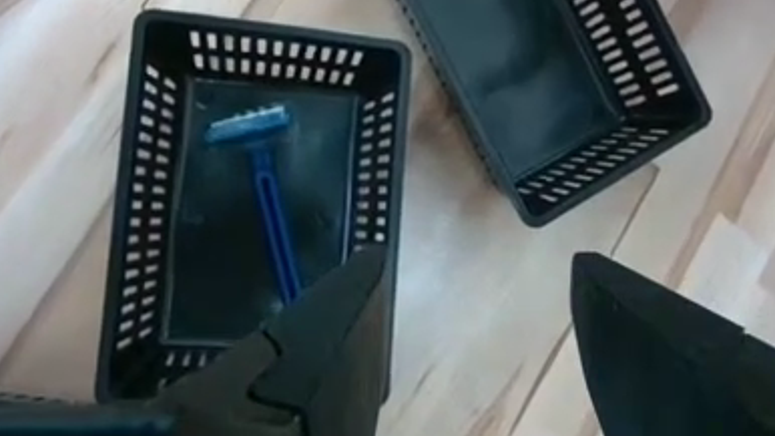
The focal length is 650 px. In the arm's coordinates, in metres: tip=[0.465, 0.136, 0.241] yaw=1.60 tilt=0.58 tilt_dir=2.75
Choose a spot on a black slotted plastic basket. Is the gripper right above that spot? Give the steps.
Black slotted plastic basket: at (213, 258)
Going straight down, the gripper lands at: (330, 279)
Offset right in the picture ≈ -0.056 m
Offset up in the picture ≈ 0.010 m
Picture right, in the arm's axes = (cos(yaw), sin(yaw)) = (cos(1.60), sin(1.60)) = (-0.029, 1.000)
Picture up, in the arm's axes = (-sin(yaw), cos(yaw)) = (-1.000, -0.029)
Move = offset right × picture right + offset up × picture up = -0.056 × (-0.029, 1.000) + 0.010 × (-1.000, -0.029) = (-0.008, -0.056) m
Target = tip + move = (0.465, 0.136) + (-0.008, -0.056) = (0.457, 0.080) m
Length of the move = √((-0.008)² + (-0.056)²) = 0.057 m
Lined up (within 0.02 m)? 0.057 ≥ 0.02, so no
